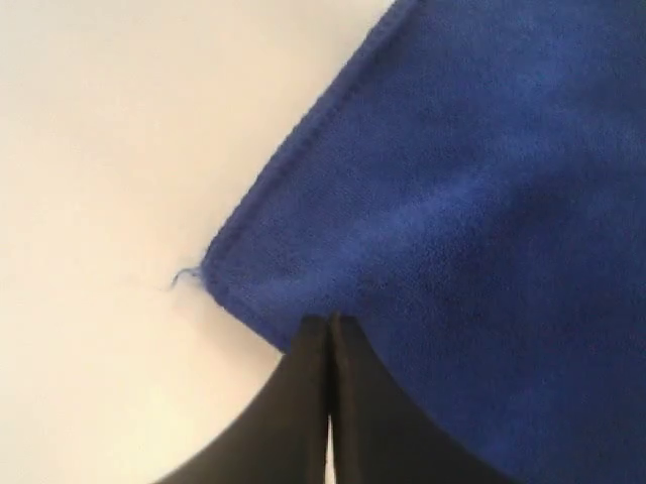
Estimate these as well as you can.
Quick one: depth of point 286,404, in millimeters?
around 79 millimeters

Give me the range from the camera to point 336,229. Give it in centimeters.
around 18.5 centimeters

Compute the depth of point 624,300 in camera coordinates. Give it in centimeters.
around 17.2 centimeters

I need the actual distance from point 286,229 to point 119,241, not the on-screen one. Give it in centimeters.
around 6.7 centimeters

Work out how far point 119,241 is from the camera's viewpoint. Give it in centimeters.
around 19.8 centimeters

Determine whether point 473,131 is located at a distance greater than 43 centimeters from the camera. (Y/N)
N

